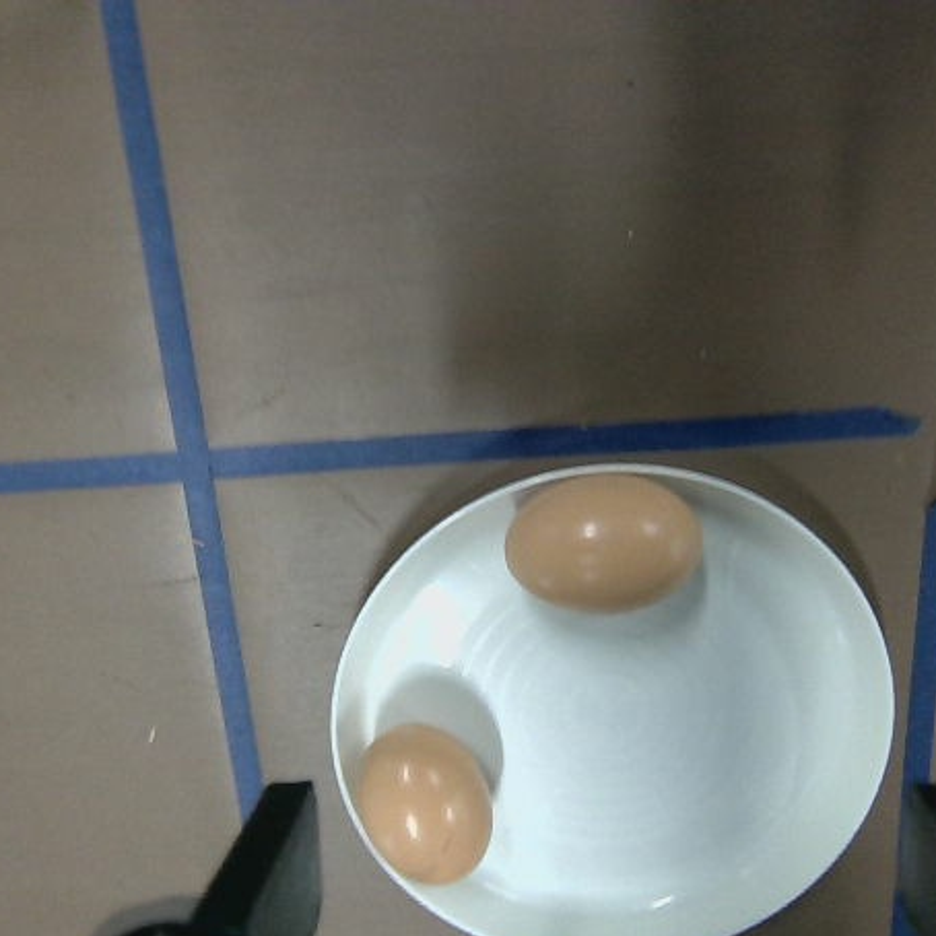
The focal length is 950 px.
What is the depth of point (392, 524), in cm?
31.4
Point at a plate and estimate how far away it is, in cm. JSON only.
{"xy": [691, 765], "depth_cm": 33.5}
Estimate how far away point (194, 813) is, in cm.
34.7
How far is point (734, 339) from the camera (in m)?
0.296
